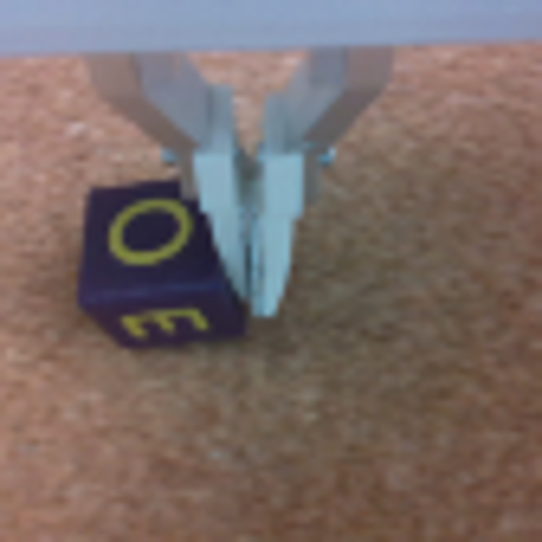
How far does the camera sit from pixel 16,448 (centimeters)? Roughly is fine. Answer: approx. 18 cm
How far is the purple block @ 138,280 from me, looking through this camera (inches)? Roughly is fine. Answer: approx. 9 in
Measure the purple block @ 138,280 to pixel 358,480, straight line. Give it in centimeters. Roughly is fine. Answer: approx. 10 cm
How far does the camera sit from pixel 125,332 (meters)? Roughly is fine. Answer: approx. 0.26 m
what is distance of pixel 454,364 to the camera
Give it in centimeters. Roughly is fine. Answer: approx. 18 cm
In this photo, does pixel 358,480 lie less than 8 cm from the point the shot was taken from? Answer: no
